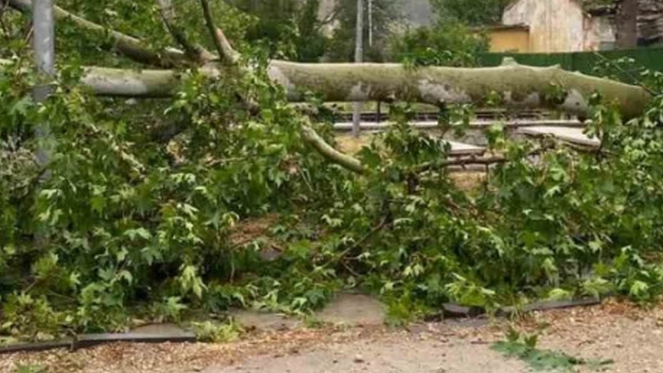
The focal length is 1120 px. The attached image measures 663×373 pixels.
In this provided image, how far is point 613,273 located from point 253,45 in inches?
130

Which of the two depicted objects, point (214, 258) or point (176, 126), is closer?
point (214, 258)

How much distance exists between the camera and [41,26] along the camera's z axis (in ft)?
20.1

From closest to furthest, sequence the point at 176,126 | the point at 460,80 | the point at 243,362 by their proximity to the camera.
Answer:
the point at 243,362 < the point at 176,126 < the point at 460,80

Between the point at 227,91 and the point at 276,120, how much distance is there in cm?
38

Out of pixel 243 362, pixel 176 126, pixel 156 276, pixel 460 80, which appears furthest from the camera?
pixel 460 80

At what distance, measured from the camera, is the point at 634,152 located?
746cm

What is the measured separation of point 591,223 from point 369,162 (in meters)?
1.32

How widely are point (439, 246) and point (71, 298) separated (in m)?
2.00

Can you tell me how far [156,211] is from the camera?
19.7 ft

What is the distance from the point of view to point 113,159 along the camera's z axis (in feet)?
20.0

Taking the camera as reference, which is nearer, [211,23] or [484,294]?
[484,294]

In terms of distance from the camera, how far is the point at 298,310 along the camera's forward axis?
19.1 ft

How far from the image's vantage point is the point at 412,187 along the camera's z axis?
6.63 meters

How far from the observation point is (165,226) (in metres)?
5.73

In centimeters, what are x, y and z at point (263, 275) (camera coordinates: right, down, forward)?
(-38, 49, 621)

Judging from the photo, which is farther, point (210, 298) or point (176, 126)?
point (176, 126)

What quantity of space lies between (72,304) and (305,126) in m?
2.19

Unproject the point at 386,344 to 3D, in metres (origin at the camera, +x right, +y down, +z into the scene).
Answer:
(0.24, 0.72, 5.21)

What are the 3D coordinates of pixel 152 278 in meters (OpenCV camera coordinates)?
(-0.96, 0.49, 5.99)

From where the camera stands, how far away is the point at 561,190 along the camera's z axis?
21.6ft

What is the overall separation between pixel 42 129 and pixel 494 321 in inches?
101

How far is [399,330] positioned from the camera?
5488mm
